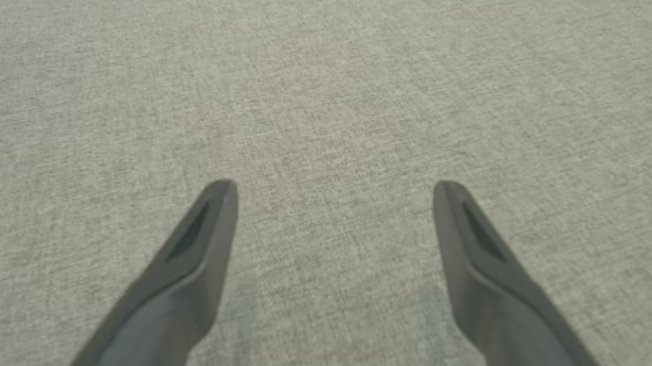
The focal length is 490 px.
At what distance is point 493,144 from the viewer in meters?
0.160

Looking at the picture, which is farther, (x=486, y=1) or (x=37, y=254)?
(x=486, y=1)

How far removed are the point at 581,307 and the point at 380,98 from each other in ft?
0.305

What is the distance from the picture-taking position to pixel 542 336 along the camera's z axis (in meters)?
0.069

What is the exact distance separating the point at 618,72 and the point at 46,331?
21.2cm

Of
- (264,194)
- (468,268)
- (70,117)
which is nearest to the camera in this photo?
(468,268)

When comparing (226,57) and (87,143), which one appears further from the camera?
(226,57)

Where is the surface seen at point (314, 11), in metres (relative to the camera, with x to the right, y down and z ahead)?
(-0.004, -0.080, 0.222)

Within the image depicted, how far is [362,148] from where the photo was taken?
15.8 centimetres

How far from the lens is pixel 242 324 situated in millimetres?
118

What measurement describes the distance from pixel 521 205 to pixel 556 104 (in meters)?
0.054

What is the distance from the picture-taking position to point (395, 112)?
0.170m

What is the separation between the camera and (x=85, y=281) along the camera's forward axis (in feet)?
0.410

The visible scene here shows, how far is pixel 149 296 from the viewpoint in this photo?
75mm

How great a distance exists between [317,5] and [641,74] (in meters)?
0.139

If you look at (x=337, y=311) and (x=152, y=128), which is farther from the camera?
(x=152, y=128)

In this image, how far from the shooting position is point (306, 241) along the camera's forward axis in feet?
0.438

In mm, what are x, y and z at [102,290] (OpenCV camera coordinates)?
(-56, 27, 123)

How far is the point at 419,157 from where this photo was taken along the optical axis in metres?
0.156

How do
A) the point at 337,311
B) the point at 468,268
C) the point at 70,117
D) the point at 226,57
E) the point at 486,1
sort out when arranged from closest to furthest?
the point at 468,268 < the point at 337,311 < the point at 70,117 < the point at 226,57 < the point at 486,1

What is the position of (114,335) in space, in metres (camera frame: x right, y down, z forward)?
(-0.030, 0.022, 0.069)

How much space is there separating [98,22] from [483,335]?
0.698ft

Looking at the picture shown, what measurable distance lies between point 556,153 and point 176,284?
0.129 metres
